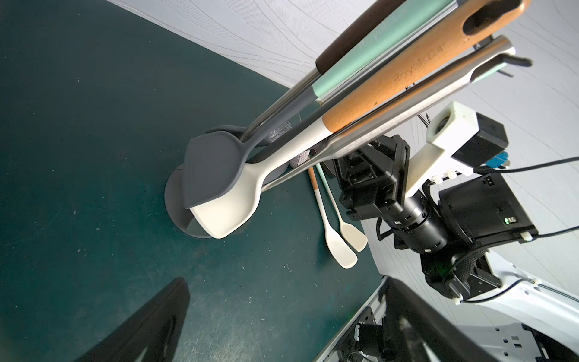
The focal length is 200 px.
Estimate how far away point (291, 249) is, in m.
0.478
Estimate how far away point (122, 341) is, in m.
0.060
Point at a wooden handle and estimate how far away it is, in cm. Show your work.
Pixel: (445, 40)
Endpoints: (414, 42), (433, 71)
Size in the image = √((433 − 414)² + (71 − 42)²) = 35 px
True size ≈ 2.1 cm
Distance from the camera = focal length × true size / size in the image = 200 × 2.1 / 35 = 12.0 cm
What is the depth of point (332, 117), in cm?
17.0
